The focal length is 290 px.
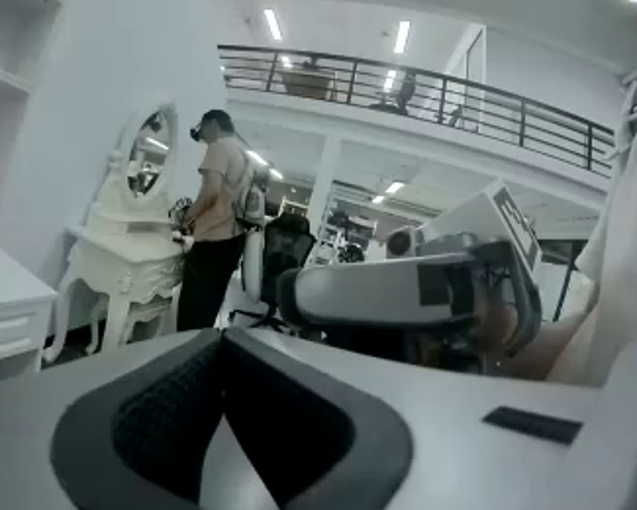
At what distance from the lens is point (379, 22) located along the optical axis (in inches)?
157.48

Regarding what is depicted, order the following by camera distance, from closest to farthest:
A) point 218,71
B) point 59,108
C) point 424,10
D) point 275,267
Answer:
point 59,108
point 218,71
point 275,267
point 424,10

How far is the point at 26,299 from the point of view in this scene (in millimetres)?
466

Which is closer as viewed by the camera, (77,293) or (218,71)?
(77,293)

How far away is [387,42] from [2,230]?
5507 mm

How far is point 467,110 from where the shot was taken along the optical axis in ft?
13.769

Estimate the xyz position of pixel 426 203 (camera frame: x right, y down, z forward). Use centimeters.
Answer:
(166.5, -73.8, 462.4)

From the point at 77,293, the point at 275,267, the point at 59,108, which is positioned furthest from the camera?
the point at 275,267

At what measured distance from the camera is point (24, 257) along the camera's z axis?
886 mm

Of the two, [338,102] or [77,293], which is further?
[338,102]

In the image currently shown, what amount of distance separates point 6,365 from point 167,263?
0.901 m

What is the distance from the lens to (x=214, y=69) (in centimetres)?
199.7

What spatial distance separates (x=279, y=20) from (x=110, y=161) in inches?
169.97

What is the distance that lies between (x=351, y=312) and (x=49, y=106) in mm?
1364

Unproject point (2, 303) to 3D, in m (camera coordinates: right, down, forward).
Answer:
(-0.632, 0.149, 0.404)

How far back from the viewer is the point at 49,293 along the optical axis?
1.775ft

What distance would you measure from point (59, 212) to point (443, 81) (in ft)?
16.838

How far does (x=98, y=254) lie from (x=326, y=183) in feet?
10.996

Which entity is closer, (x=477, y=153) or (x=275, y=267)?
(x=275, y=267)

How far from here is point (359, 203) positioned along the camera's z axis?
4446 millimetres

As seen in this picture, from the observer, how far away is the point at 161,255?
130.6cm

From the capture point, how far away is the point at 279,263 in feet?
9.220

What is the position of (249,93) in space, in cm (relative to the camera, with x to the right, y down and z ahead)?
(-93.3, -242.1, 392.2)
